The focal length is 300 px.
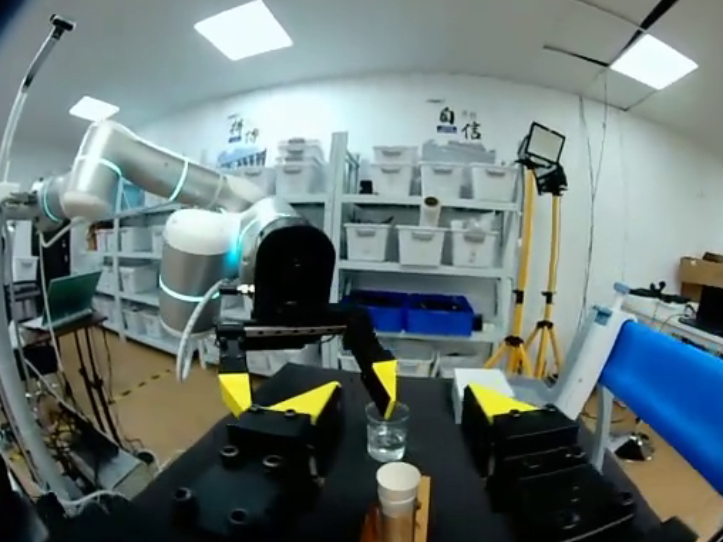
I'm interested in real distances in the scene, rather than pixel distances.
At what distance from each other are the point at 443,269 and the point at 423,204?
1.387 feet

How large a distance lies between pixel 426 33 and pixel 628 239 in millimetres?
2440

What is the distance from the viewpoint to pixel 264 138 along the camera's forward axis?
2540mm

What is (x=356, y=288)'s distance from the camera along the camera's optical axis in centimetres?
247.0

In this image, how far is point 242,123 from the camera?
8.480ft

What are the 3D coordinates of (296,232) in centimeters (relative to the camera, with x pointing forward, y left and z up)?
(23.2, 5.1, 3.0)

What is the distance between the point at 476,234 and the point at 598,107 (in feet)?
6.600

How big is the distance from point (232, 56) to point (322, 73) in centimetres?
85.8

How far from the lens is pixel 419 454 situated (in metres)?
0.405

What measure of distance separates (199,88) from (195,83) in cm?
14.3

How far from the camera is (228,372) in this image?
17.2cm

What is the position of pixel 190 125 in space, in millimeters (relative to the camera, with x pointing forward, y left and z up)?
(2738, 2020, 1636)

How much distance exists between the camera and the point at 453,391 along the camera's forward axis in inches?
22.12

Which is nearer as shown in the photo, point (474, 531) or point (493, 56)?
point (474, 531)

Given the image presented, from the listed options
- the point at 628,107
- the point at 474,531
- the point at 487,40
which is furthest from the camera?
the point at 628,107

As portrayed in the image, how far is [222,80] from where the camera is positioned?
2296 millimetres

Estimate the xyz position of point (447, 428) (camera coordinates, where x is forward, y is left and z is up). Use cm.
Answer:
(47.1, -14.7, -28.6)

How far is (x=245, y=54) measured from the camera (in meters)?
1.878

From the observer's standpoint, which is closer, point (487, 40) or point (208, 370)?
point (487, 40)

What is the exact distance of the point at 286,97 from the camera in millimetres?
2473

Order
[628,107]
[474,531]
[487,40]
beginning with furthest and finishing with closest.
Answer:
[628,107] > [487,40] > [474,531]

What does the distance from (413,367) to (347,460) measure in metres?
1.609

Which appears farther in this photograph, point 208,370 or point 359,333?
point 208,370
